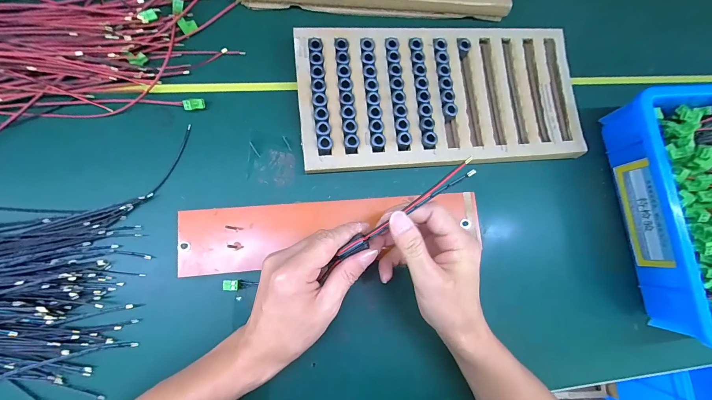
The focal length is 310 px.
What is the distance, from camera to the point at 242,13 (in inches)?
16.09

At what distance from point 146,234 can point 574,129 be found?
0.541m

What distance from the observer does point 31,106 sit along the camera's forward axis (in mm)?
344

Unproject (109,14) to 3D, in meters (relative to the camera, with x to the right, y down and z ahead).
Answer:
(-0.287, -0.216, 0.366)

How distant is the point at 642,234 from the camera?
0.392 meters

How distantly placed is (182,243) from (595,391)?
1.064 meters

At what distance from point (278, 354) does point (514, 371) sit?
22.1 cm

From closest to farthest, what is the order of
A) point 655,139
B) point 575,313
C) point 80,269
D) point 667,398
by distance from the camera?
point 80,269 → point 655,139 → point 575,313 → point 667,398

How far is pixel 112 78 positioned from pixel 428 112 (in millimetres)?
367

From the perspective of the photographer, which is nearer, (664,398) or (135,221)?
(135,221)

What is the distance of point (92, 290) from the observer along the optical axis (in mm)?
328

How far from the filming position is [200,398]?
260mm

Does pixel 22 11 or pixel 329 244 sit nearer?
pixel 329 244

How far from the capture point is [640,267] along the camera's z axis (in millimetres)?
396

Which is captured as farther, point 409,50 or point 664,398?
point 664,398

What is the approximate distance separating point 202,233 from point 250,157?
103 millimetres

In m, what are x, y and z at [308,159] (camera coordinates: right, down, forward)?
(-0.054, -0.047, 0.361)

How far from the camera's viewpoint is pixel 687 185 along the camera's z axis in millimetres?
362

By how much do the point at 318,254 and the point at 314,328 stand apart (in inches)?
2.50

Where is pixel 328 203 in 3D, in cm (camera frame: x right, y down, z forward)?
(-3.2, 0.4, 36.7)

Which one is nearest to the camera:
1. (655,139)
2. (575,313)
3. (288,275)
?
(288,275)

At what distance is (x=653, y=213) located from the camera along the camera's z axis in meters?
0.378

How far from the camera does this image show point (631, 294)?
406mm
